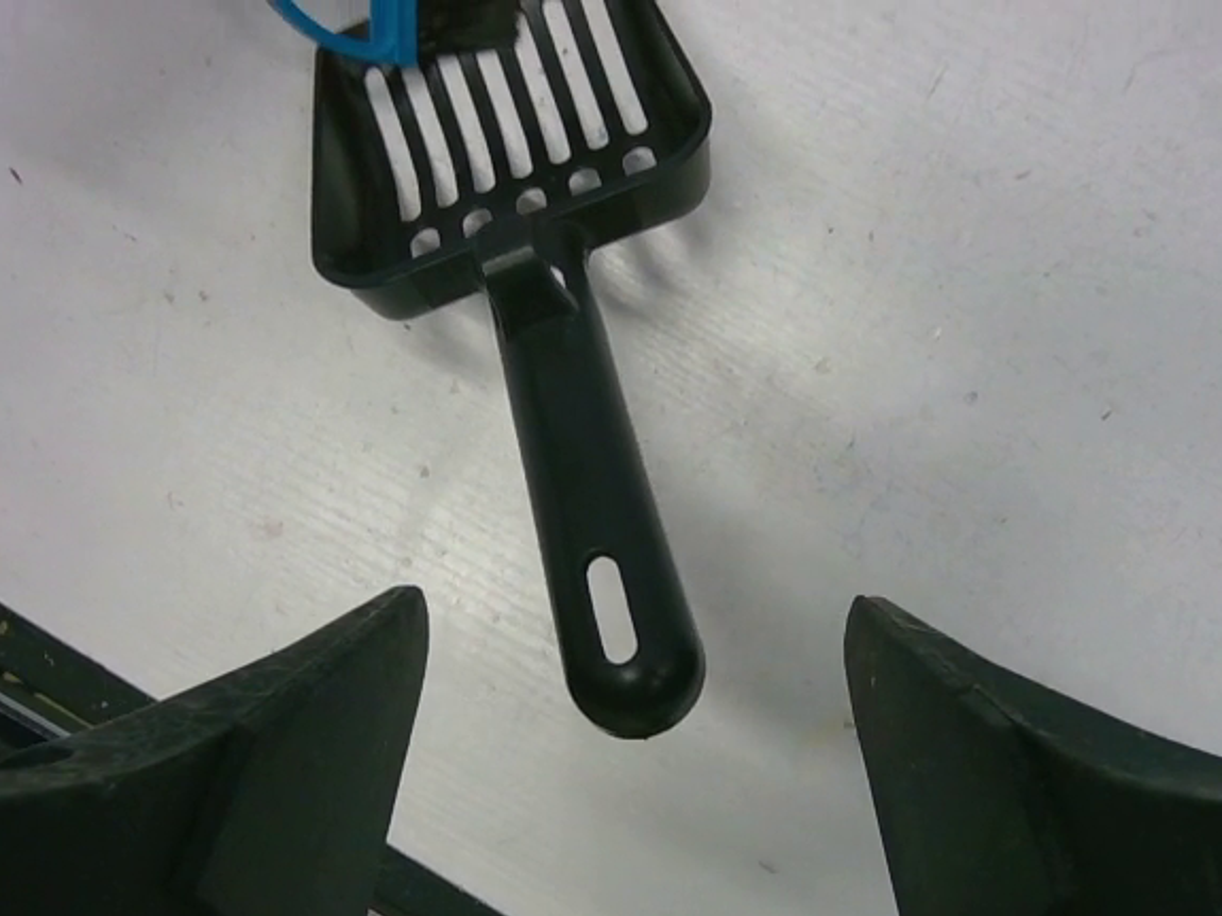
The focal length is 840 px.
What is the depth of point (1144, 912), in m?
0.061
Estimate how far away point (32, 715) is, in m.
0.270
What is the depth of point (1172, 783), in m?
0.067
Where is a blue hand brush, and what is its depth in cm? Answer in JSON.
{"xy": [404, 32], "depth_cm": 23.8}
